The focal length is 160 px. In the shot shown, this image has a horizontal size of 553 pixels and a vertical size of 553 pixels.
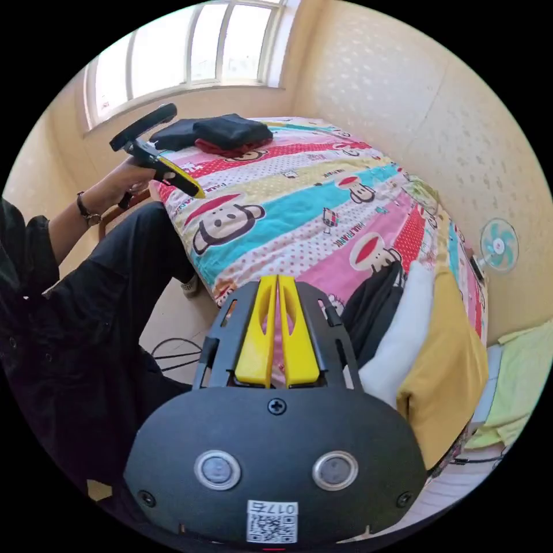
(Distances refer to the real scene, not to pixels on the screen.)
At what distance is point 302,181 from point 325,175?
0.158m

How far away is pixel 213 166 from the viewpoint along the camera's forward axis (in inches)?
19.02

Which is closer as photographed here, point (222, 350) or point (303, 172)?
point (222, 350)

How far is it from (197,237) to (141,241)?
6.55 inches

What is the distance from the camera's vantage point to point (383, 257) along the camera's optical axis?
44.1 centimetres

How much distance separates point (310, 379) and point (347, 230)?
0.505 meters

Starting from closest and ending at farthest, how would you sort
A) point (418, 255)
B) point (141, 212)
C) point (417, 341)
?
point (417, 341), point (141, 212), point (418, 255)

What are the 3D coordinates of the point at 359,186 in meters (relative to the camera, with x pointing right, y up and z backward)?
(0.383, 0.451, -0.620)

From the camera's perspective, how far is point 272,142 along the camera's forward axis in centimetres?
68.1

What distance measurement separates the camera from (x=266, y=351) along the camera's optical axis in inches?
2.72

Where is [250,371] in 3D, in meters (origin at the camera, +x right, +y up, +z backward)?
(-0.011, -0.037, -0.061)

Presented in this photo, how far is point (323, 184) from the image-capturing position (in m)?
0.556

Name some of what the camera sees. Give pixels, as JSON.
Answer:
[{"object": "white garment", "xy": [403, 340]}, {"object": "mustard-yellow garment", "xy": [449, 368]}]

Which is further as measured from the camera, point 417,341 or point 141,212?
point 141,212

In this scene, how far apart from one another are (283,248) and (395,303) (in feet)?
0.945

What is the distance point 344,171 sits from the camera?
655 millimetres

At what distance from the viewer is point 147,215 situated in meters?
0.351

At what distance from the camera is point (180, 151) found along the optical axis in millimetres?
534
